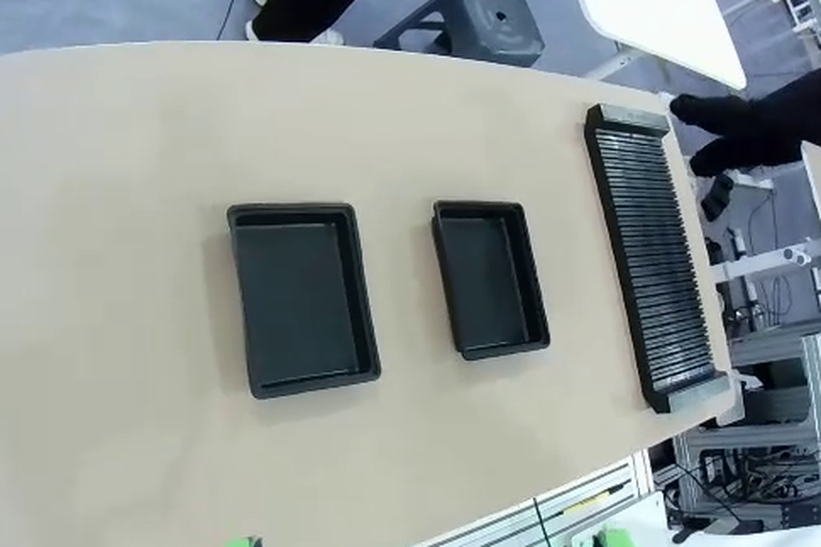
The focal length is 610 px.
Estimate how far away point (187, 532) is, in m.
0.533
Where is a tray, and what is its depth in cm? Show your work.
Position in the image: (310, 336)
Opposite edges: (242, 303), (365, 285)
Apparent size = sqrt((365 - 242)^2 + (303 - 285)^2) = 124 px
Actual size: about 12.8 cm
Distance = focal length * actual size / apparent size = 610 * 12.8 / 124 = 63.0 cm
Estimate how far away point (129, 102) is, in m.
0.539
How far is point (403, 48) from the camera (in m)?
1.780
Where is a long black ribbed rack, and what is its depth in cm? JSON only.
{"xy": [677, 376], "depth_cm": 90.1}
